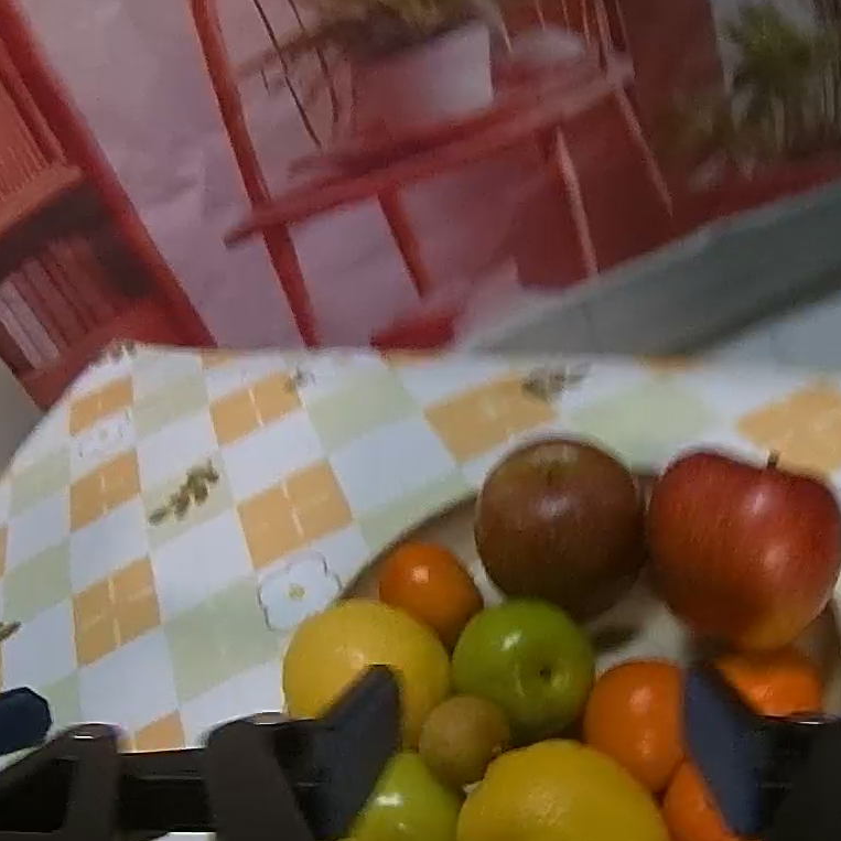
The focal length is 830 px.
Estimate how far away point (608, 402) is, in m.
0.39
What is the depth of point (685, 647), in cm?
28.2
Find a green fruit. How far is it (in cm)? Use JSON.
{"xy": [521, 654], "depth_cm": 24.9}
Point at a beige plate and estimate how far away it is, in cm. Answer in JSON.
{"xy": [637, 629], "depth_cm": 29.2}
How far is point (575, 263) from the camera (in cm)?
93.1
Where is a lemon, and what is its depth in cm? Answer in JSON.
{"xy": [558, 828], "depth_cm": 20.0}
